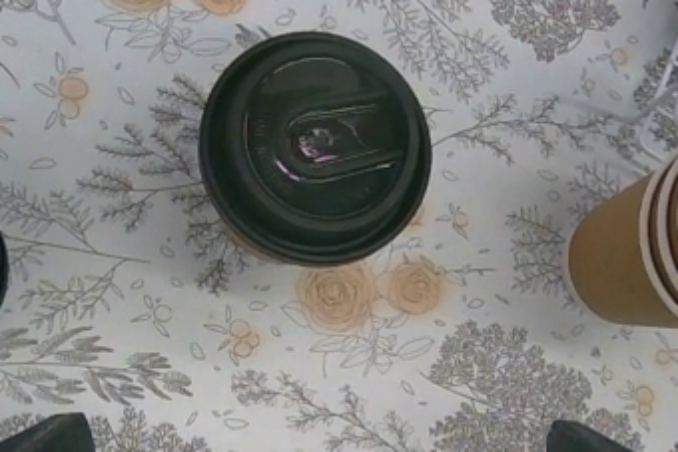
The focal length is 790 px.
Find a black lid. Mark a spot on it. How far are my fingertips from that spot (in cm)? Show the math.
Where the fingertips would meet: at (316, 438), depth ≈ 14.9 cm
Black lid: at (314, 128), depth ≈ 28.3 cm
Ahead = object depth - fingertip depth = 28.3 - 14.9 = 13.4 cm
Right of the fingertips ≈ -0.2 cm
Down from the fingertips ≈ -9.6 cm
Straight-line distance = √(ahead² + right² + down²) = √(13.4² + (-0.2)² + (-9.6)²) = 16.5 cm
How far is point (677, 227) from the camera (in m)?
0.30
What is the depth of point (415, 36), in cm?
40.5
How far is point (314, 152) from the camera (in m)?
0.28
